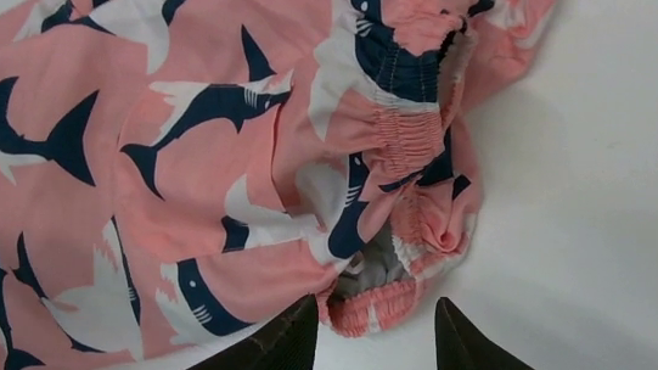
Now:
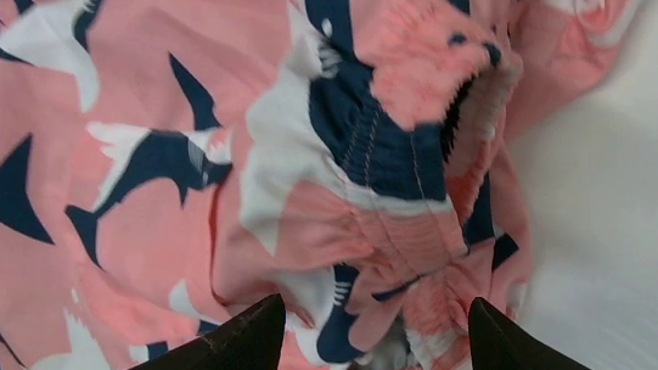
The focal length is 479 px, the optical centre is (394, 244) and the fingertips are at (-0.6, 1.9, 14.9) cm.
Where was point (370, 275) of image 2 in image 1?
[379, 170]
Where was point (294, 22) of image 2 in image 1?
[336, 7]
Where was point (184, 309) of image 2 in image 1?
[236, 205]
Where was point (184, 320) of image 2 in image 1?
[210, 240]
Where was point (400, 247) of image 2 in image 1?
[403, 144]
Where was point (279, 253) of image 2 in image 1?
[327, 141]
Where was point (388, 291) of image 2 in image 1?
[389, 184]
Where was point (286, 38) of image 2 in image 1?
[329, 17]
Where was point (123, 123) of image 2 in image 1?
[184, 80]
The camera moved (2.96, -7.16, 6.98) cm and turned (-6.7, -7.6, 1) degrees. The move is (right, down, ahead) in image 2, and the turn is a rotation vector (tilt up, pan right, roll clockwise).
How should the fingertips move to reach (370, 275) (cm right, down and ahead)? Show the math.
Match in image 1: (379, 170)
Lens distortion: small
Without the rotation = (379, 170) rotated by (6.7, 7.6, -1) degrees = (441, 110)
Parallax in y = 110 − 275 = -165 px
Pixels from centre = 110 − 244 = -134 px
Depth = (focal length × move down − pixels from centre × move ahead) ÷ parallax = (479 × (-7.16) − (-134) × 6.98) ÷ (-165) = (-3429.64 − (-935.32)) ÷ (-165) = -2494.32 ÷ (-165) = 15.1 cm
Right of the camera = (x − centre x) × depth ÷ focal length = (370 − 394) × 15.1 ÷ 479 = -0.8 cm
Down from the camera = (y − centre y) × depth ÷ focal length = (275 − 244) × 15.1 ÷ 479 = 1.0 cm
From the fingertips = (right, down, depth) − fingertips = (-0.8, 1.0, 15.1) − (-0.6, 1.9, 14.9) = (-0.2, -0.9, 0.2) cm
Between the fingers? maybe
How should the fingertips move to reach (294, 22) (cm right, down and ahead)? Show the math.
Match in image 1: (336, 7)
Lens distortion: small
Without the rotation = (336, 7) rotated by (6.7, 7.6, -1) degrees = (393, -64)
Parallax in x = 393 − 294 = 99 px
Pixels from centre = 393 − 394 = -1 px
Depth = (focal length × move right − pixels from centre × move ahead) ÷ parallax = (479 × 2.96 − (-1) × 6.98) ÷ 99 = (1417.84 − (-6.98)) ÷ 99 = 1424.82 ÷ 99 = 14.4 cm
Right of the camera = (x − centre x) × depth ÷ focal length = (294 − 394) × 14.4 ÷ 479 = -3.0 cm
Down from the camera = (y − centre y) × depth ÷ focal length = (22 − 244) × 14.4 ÷ 479 = -6.7 cm
From the fingertips = (right, down, depth) − fingertips = (-3.0, -6.7, 14.4) − (-0.6, 1.9, 14.9) = (-2.4, -8.6, -0.5) cm
Between the fingers? no
